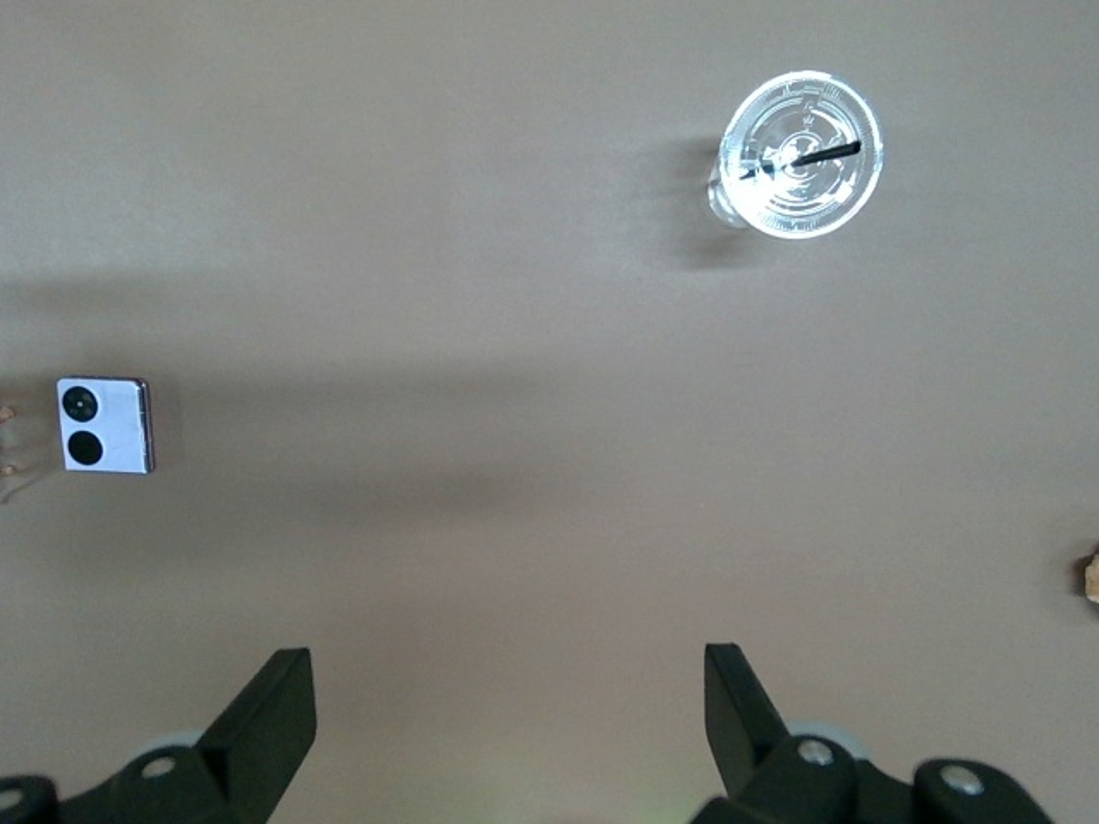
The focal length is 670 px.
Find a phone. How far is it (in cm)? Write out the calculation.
Location: (107, 428)
Endpoints: (105, 378), (105, 472)
Size in pixels = 472 - 378 = 94 px
Physical size ~ 8.5 cm
Depth = focal length * physical size / size in pixels = 670 * 8.5 / 94 = 60.6 cm
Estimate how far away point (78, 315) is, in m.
0.58
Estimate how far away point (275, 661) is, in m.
0.14
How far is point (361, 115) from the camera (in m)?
0.54
